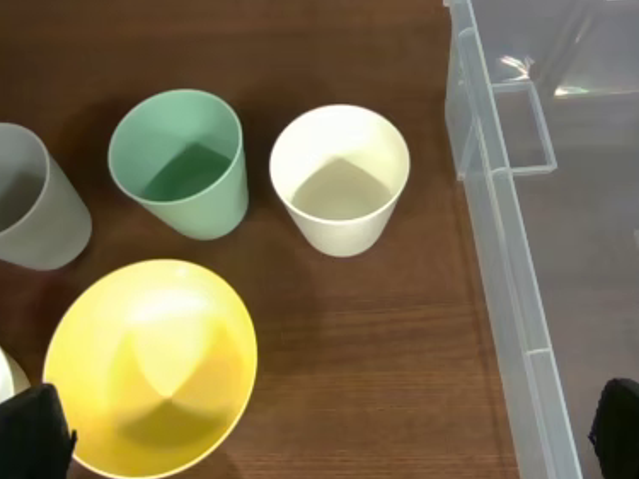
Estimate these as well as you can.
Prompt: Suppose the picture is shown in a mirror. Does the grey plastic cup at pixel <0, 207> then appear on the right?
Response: yes

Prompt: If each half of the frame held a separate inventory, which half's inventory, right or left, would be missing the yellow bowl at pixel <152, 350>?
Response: right

